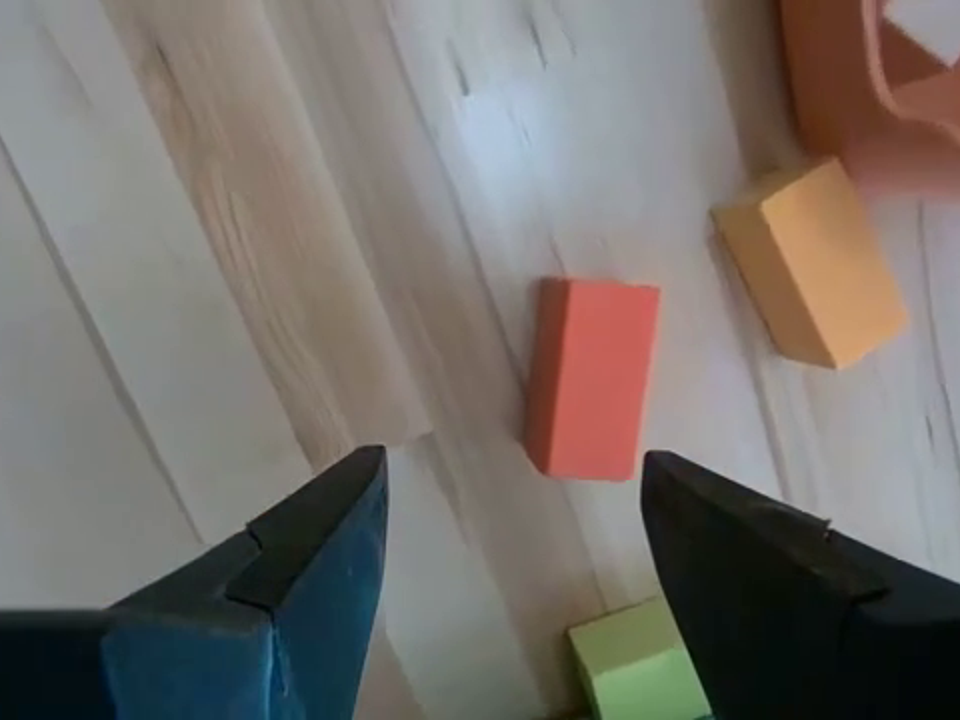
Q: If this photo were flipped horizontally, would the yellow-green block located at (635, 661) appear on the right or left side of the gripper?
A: Left
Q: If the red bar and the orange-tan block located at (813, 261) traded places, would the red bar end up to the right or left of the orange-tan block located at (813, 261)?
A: Right
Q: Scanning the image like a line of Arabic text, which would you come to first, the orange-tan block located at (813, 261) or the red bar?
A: The orange-tan block
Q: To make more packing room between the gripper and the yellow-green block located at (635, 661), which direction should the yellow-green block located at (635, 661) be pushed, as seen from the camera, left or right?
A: Right
